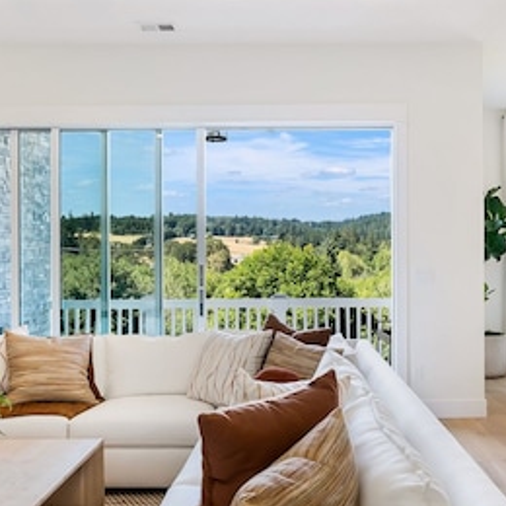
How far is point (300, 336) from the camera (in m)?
3.658
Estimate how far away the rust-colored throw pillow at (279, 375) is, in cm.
253.3
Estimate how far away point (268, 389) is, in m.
2.090
